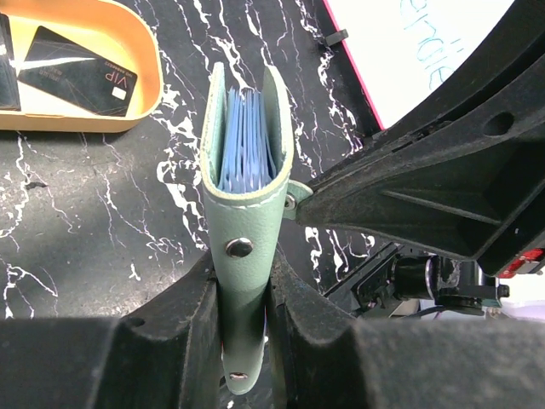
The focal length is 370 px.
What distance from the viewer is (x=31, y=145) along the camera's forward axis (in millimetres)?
275

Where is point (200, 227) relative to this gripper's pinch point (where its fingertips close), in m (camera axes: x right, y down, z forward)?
(-0.060, 0.004, 0.214)

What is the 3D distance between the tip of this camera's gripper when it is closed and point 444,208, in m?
0.082

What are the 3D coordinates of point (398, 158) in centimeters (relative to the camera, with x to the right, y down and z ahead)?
(4.7, -1.7, 14.1)

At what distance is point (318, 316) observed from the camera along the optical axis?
7.7 centimetres

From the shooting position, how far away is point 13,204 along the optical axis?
0.859 feet

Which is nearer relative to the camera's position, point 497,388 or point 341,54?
point 497,388

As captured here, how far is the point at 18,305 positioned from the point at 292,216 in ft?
0.742

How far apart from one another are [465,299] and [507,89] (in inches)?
15.79

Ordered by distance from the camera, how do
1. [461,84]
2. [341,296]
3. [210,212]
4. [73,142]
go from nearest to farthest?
[210,212] < [461,84] < [73,142] < [341,296]

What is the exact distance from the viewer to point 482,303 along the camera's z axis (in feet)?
1.466

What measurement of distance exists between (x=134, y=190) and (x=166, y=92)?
0.106 m

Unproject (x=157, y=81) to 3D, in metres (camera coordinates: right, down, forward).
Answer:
(-0.099, -0.106, 0.312)

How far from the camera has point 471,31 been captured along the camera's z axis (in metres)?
0.512

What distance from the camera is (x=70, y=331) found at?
3.1 cm

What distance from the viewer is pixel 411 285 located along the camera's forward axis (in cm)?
52.2

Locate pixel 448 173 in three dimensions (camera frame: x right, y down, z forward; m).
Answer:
(0.068, -0.012, 0.147)

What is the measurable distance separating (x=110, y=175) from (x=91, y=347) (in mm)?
311

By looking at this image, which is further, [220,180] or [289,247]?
[289,247]

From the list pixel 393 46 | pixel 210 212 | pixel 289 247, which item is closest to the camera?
pixel 210 212

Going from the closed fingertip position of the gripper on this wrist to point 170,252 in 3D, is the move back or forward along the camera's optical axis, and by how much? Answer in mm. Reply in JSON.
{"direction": "forward", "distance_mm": 190}

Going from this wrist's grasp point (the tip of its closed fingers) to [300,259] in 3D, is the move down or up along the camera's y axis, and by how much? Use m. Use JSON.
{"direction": "down", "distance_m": 0.047}

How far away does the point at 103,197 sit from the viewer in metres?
0.306

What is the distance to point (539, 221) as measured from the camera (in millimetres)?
139

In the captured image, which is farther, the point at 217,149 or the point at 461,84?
the point at 461,84

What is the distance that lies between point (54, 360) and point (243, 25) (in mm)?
470

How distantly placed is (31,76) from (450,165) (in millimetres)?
302
